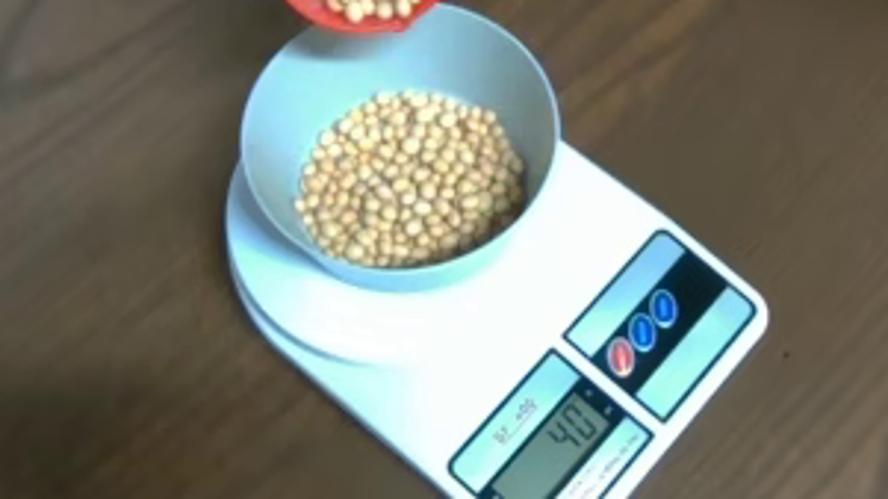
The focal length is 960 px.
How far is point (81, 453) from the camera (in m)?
0.412
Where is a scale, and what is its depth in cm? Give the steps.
Position in the image: (529, 376)
Endpoints: (358, 421), (585, 157)
Size in the image = √((585 − 358)² + (421 − 157)²) = 348 px
Real size ≈ 15.5 cm
Distance from the camera = focal length × real size ÷ size in the image = 960 × 15.5 ÷ 348 = 42.8 cm
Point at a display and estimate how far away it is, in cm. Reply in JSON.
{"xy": [529, 479], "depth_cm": 38.6}
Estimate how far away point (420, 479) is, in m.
0.405
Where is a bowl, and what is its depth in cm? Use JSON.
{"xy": [458, 57], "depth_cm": 39.5}
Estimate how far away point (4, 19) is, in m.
0.489
